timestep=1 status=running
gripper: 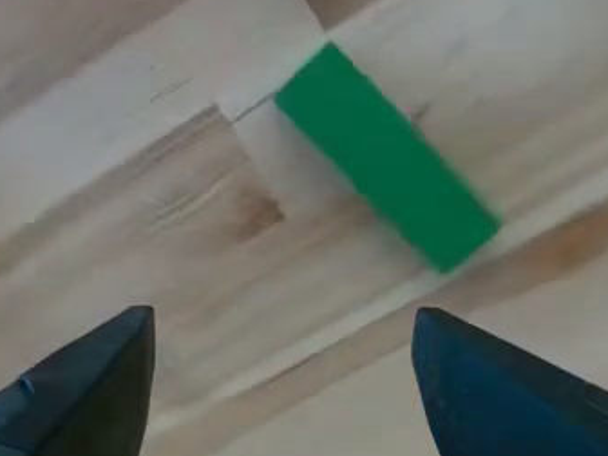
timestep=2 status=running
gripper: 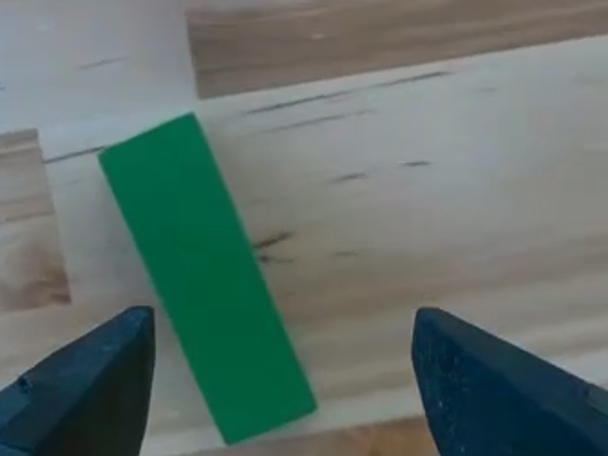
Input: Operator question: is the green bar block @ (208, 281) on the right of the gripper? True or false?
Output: False
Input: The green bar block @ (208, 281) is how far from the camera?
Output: Around 13.3 centimetres
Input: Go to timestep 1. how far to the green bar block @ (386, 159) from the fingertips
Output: Around 8.1 centimetres
